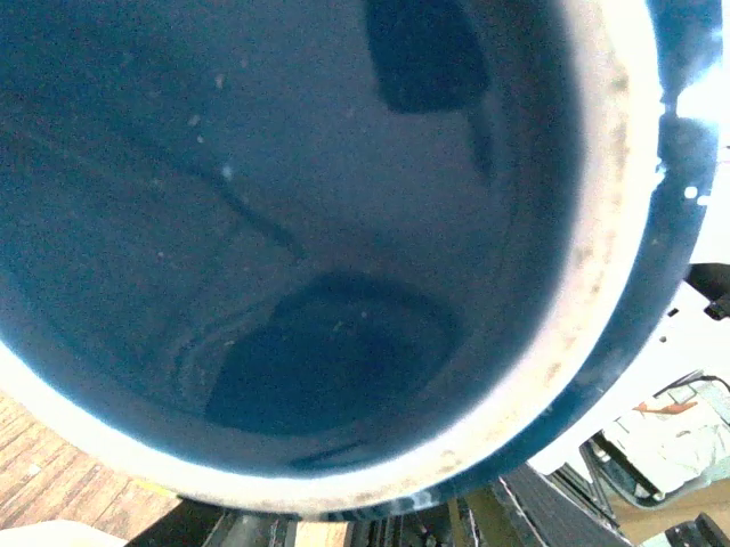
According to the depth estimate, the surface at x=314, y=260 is 5 centimeters from the camera.
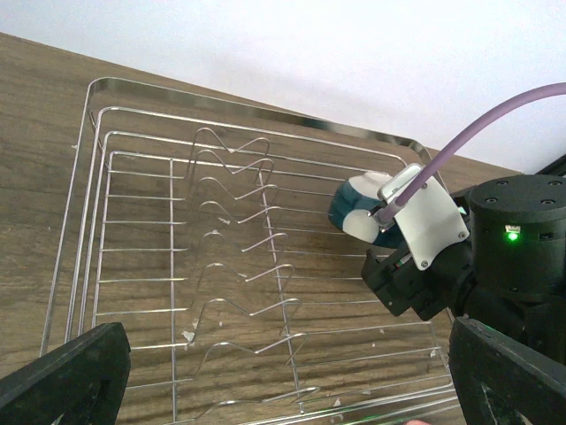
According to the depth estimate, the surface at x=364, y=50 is 50 centimeters from the camera.
